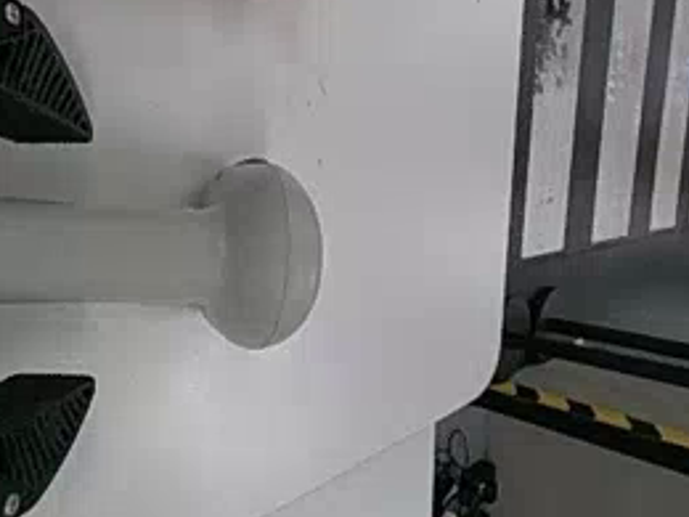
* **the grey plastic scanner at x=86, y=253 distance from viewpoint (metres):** 0.15
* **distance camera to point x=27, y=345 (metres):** 0.19
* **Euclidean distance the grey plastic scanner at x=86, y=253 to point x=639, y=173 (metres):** 3.53
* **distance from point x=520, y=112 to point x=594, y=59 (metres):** 0.71
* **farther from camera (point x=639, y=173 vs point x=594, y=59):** point x=639, y=173
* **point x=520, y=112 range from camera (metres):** 2.12
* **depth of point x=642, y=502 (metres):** 1.90
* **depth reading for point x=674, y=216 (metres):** 3.88
